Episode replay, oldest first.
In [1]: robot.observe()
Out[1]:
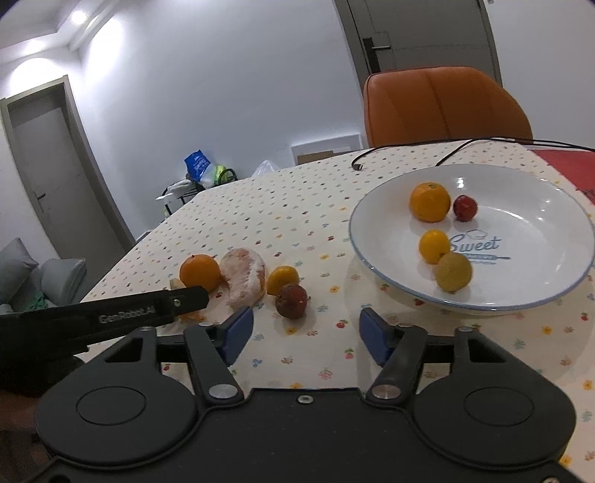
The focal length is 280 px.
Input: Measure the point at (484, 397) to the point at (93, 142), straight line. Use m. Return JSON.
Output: {"estimate_m": 3.04}
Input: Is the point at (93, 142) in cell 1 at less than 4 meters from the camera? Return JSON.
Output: {"estimate": true}
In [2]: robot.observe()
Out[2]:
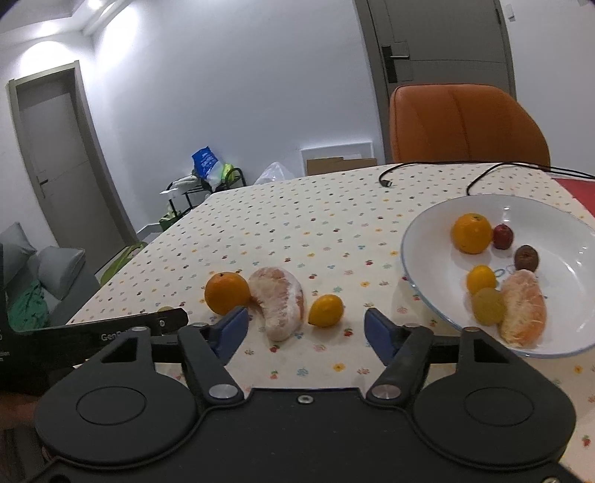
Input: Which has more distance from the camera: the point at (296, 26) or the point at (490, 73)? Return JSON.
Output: {"estimate": "point at (296, 26)"}
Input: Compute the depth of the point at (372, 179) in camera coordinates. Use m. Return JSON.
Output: {"estimate_m": 0.46}
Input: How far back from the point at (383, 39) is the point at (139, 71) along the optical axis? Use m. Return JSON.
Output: {"estimate_m": 0.43}
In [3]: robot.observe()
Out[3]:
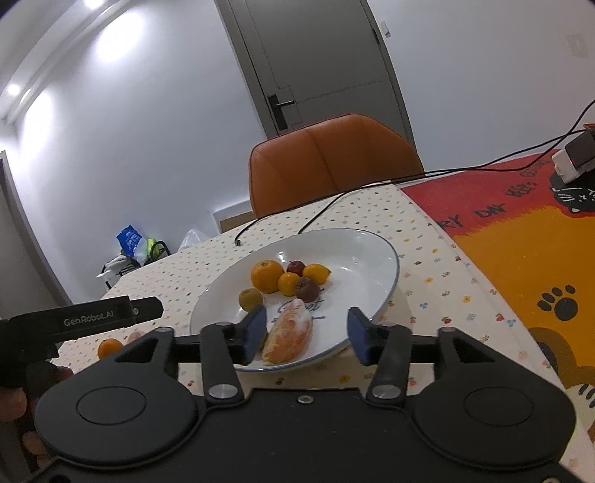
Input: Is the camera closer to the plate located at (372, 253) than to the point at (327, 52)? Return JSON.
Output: {"estimate": true}
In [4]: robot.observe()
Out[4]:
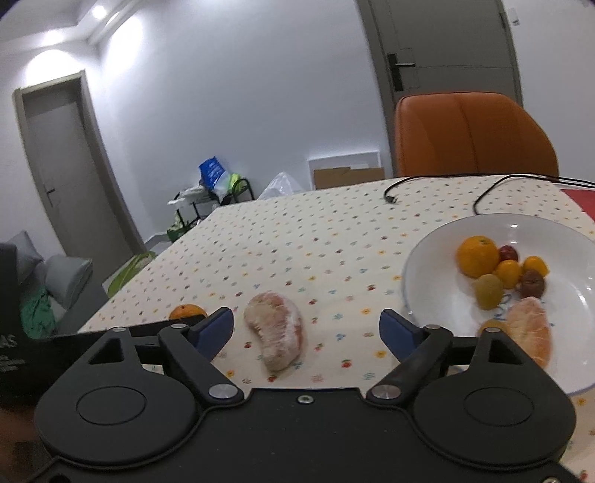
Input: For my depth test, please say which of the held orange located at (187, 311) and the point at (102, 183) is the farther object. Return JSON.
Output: {"estimate": "point at (102, 183)"}
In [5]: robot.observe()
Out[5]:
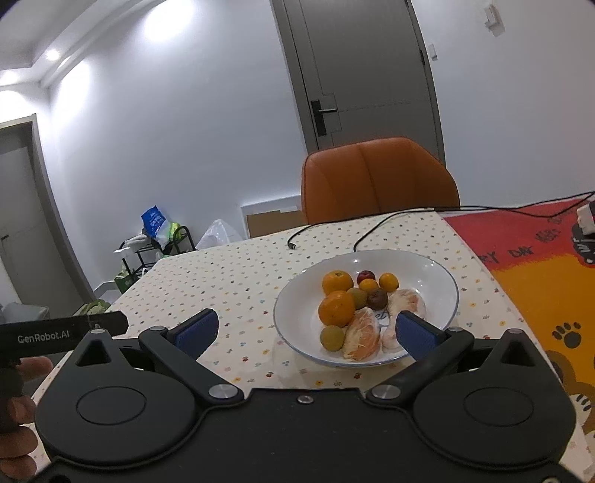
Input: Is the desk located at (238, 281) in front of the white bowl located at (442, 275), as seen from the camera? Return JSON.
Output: {"estimate": false}
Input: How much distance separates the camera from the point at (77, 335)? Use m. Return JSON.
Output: {"estimate_m": 0.13}
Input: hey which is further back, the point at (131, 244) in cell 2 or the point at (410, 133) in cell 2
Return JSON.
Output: {"estimate": "point at (131, 244) in cell 2"}
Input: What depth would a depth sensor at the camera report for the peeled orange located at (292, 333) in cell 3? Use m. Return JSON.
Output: {"estimate_m": 0.22}
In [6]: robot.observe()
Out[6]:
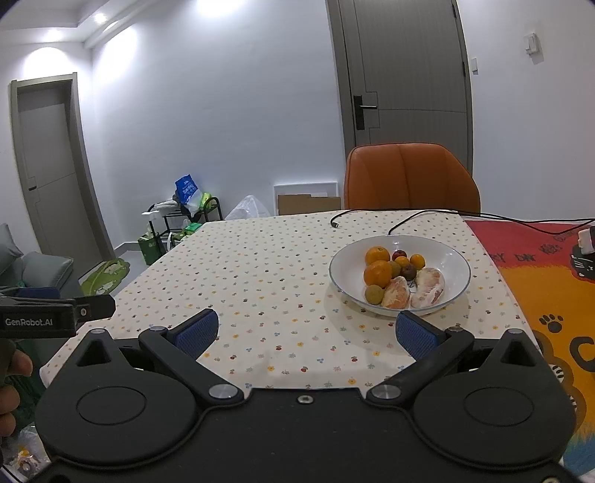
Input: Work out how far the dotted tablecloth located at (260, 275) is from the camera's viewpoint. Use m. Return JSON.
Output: {"estimate_m": 0.48}
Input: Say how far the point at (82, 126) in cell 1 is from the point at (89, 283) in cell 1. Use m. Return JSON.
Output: {"estimate_m": 1.75}
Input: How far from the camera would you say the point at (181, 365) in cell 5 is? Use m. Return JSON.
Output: {"estimate_m": 0.07}
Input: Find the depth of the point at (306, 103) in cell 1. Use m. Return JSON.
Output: {"estimate_m": 1.56}
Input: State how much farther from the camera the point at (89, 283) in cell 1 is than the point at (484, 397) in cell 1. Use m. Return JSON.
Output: {"estimate_m": 1.20}
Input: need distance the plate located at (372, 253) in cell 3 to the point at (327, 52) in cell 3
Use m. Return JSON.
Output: {"estimate_m": 1.64}
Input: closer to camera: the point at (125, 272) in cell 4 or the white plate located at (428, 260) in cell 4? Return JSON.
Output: {"estimate": "white plate located at (428, 260) in cell 4"}
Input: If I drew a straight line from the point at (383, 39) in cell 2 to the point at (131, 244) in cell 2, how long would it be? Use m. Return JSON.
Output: {"estimate_m": 2.83}
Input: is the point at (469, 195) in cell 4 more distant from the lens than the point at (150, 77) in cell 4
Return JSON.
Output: {"estimate": false}
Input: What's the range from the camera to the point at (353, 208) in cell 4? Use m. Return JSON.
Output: {"estimate_m": 0.43}
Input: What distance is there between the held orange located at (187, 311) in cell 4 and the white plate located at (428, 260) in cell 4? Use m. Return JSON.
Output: {"estimate_m": 0.22}
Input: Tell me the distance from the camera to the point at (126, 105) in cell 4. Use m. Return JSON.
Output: {"estimate_m": 1.89}
